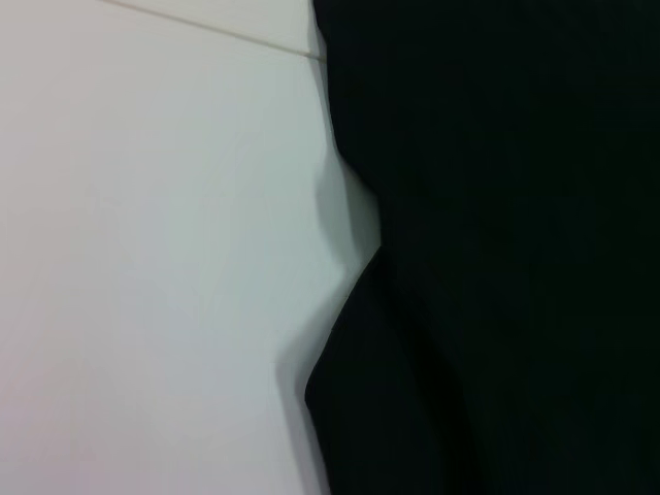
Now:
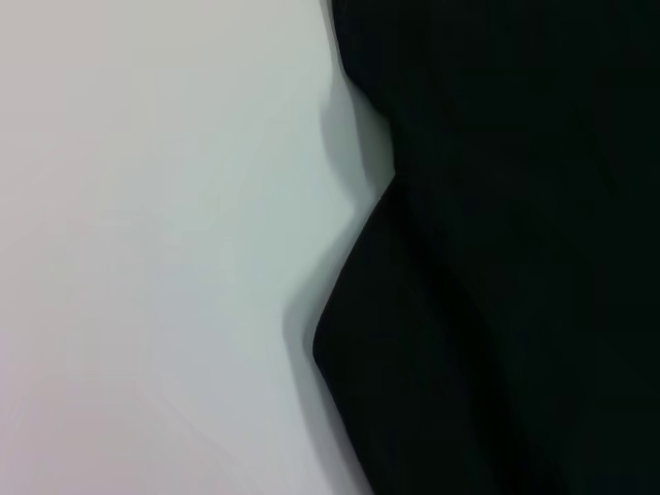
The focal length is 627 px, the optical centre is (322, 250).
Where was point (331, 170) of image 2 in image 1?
[323, 237]
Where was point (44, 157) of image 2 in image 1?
[71, 216]
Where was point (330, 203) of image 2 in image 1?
[321, 267]
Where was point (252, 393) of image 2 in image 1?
[247, 437]
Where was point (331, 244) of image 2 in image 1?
[321, 304]
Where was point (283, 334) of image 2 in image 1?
[276, 384]
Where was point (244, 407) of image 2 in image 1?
[240, 450]
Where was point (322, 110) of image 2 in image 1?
[316, 183]
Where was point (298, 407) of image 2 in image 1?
[287, 452]
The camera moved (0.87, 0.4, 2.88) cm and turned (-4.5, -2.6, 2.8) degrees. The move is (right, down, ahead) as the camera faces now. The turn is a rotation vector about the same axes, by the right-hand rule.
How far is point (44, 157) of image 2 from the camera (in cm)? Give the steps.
In image 1: (71, 216)
Lens distortion: small
Without the rotation = (71, 216) rotated by (4.5, 2.6, -2.8) degrees = (99, 179)
Shift in x = 99 - 44 = 55 px
Pixels from centre = 99 - 322 = -223 px
Depth = (focal length · move right - pixels from centre · move ahead) / shift = (627 · 0.87 - (-223) · 2.88) / 55 = (545.49 - (-642.24)) / 55 = 1187.73 / 55 = 21.6 cm
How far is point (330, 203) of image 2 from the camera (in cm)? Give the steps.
In image 1: (321, 267)
Lens distortion: small
Without the rotation = (321, 267) rotated by (4.5, 2.6, -2.8) degrees = (349, 217)
Shift in x = 349 - 330 = 19 px
Pixels from centre = 349 - 322 = 27 px
Depth = (focal length · move right - pixels from centre · move ahead) / shift = (627 · 0.87 - 27 · 2.88) / 19 = (545.49 - 77.76) / 19 = 467.73 / 19 = 24.6 cm
